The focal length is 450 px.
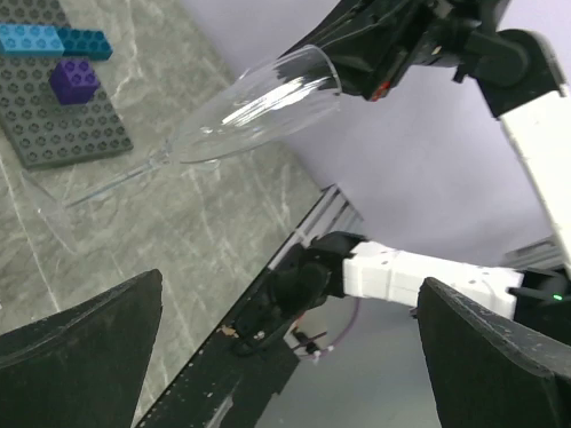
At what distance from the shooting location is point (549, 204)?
0.39m

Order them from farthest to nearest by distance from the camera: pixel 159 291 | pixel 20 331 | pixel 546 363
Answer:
pixel 159 291, pixel 20 331, pixel 546 363

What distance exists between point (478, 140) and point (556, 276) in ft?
1.07

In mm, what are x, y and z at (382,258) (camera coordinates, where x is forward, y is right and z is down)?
(524, 115, 52)

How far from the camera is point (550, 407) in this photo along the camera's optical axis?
6.4 centimetres

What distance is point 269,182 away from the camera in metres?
0.74

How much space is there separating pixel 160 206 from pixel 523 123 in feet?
1.38

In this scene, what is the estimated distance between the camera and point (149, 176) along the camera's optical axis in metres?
0.58

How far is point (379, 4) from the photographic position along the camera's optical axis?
330 mm

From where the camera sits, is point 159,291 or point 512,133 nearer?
point 159,291

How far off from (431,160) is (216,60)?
1.324ft

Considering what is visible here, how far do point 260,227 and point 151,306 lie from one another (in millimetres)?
546

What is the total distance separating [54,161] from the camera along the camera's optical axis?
487mm

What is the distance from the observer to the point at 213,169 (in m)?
0.67

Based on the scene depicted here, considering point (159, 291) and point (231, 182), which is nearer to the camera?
point (159, 291)

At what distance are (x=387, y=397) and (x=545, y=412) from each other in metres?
0.72

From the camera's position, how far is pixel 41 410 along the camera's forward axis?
0.08m

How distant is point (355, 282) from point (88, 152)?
1.123 feet

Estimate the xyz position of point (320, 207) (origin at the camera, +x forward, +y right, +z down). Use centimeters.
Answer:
(80.9, 6.5, -1.1)

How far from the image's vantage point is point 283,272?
638 millimetres

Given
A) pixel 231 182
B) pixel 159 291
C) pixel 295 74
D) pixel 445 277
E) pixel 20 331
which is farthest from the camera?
pixel 231 182

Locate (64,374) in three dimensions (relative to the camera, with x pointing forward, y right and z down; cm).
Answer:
(9.2, -4.5, 3.3)

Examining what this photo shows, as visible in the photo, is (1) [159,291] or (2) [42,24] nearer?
(1) [159,291]
